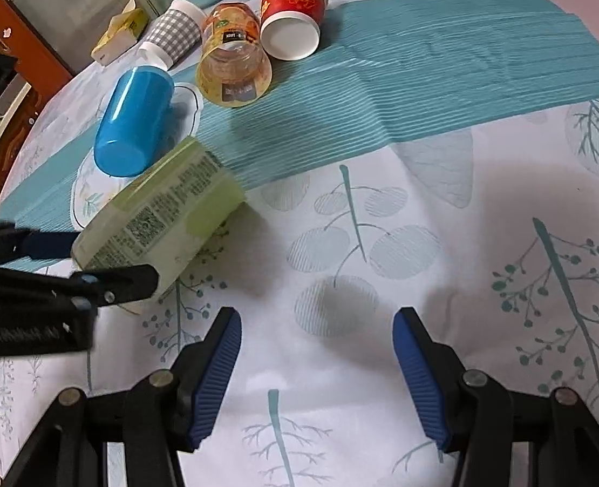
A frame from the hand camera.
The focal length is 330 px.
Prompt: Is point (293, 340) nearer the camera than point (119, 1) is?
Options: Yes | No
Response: Yes

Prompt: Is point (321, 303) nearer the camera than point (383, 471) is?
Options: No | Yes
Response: No

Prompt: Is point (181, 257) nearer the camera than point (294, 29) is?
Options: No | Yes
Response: Yes

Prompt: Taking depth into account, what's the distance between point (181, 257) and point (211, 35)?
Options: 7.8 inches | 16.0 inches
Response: 7.8 inches

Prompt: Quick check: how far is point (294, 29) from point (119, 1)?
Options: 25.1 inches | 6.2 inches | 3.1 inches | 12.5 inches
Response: 25.1 inches

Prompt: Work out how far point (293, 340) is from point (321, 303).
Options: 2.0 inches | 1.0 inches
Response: 1.0 inches

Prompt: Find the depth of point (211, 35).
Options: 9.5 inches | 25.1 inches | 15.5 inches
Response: 9.5 inches

